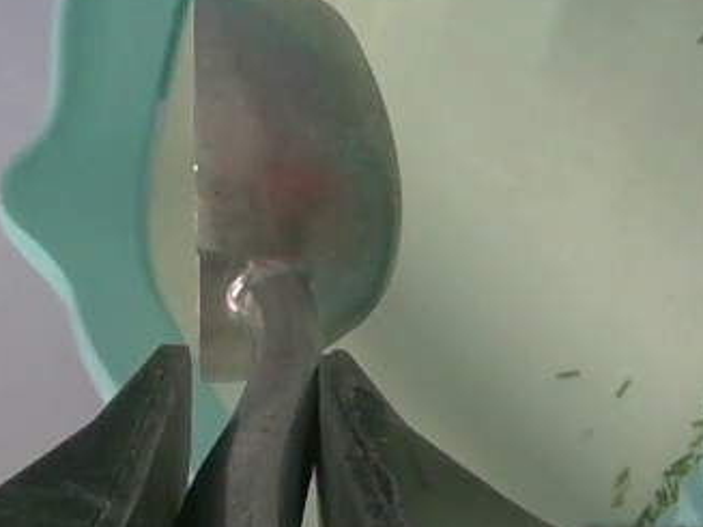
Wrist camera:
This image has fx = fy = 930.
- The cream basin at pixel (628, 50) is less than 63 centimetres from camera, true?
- yep
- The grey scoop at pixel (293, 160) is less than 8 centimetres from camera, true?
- nope
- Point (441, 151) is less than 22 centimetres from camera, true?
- nope
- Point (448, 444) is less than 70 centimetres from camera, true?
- yep
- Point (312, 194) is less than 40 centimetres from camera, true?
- yep
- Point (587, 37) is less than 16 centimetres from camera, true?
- nope
